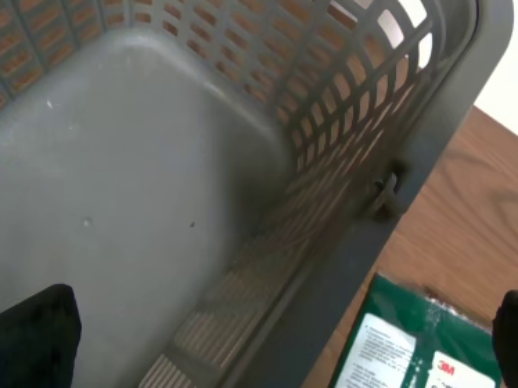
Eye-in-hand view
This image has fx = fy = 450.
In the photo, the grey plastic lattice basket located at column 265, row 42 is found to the left of the gripper.
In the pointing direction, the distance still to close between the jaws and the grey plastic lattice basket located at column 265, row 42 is 32.0 cm.
